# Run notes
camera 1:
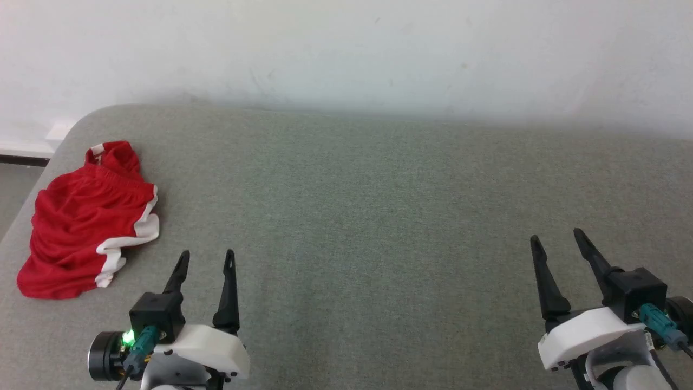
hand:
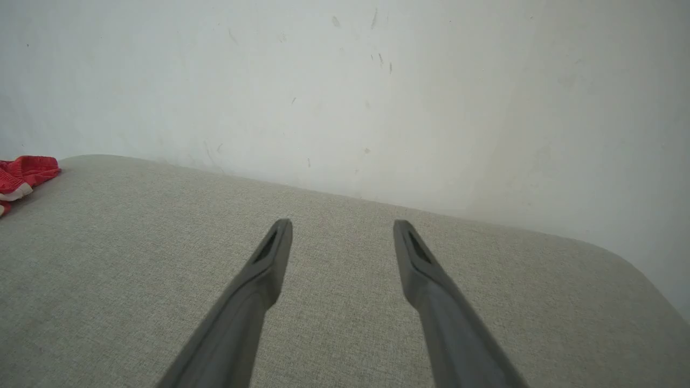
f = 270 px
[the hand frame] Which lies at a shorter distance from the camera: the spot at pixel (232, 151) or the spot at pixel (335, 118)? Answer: the spot at pixel (335, 118)
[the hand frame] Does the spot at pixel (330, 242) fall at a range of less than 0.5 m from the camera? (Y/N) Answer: Y
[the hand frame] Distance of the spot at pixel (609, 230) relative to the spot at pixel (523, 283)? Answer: 0.330 m
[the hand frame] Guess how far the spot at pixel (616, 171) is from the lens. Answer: 0.419 m
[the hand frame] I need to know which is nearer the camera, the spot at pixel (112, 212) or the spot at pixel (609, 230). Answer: the spot at pixel (112, 212)
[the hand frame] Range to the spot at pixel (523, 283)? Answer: 0.299 m
